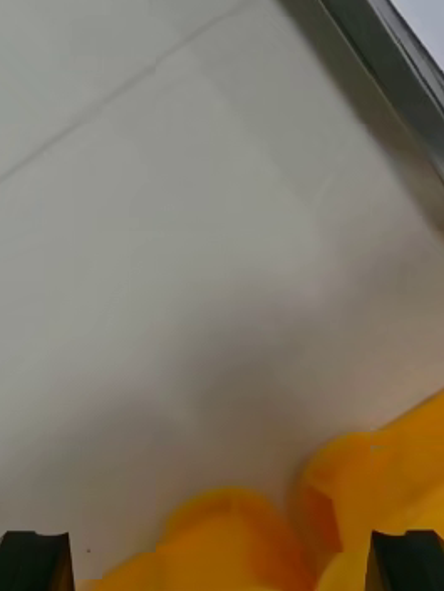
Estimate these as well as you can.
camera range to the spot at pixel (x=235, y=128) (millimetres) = 235
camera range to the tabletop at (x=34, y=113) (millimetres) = 229
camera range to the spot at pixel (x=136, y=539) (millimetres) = 294
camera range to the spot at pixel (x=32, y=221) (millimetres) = 242
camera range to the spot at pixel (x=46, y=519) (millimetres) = 287
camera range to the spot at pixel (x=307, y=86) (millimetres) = 233
